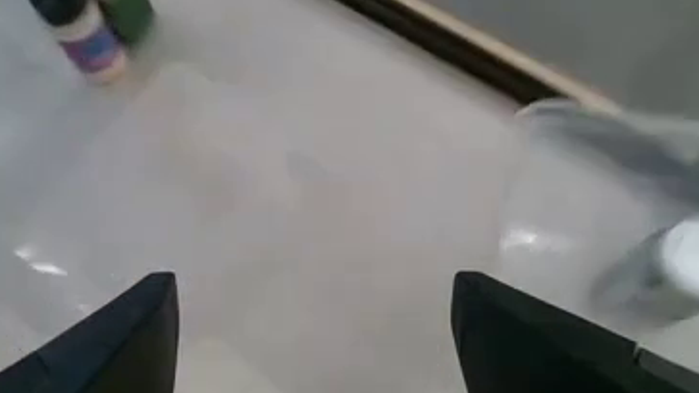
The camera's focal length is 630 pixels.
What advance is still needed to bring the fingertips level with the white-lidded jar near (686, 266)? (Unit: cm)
22.3cm
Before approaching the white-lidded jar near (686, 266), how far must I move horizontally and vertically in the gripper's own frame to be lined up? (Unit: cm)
Right by 22.9cm, down by 11.0cm
